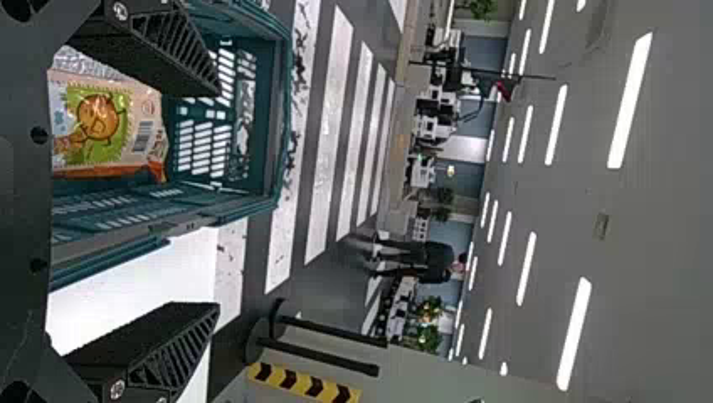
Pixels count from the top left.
**How far is the spot at pixel (510,353) from where the picture was taken in m? No need to be exact.**
6.2

**So how far is the spot at pixel (327,264) from the spot at pixel (582,101) in m? No need to be exact.**
4.0

**The spot at pixel (510,353) from the spot at pixel (271,343), distance in m? No need to be exact.**
5.2

**What distance separates the spot at pixel (195,145) from the spot at pixel (611,123) in m? No need to be exact.**
4.6

**how much further back is the spot at pixel (327,264) compared to the spot at pixel (195,145)
Report lengths in m. No need to be exact.**
3.5

**Camera distance of the spot at pixel (271,343) in m? No need to be exact.**
2.5

**So which is further, the spot at pixel (611,123) or the spot at pixel (582,101)?**
spot at pixel (582,101)

**At what distance from the camera does the spot at pixel (557,195) appear in m? No need to be exact.**
5.2

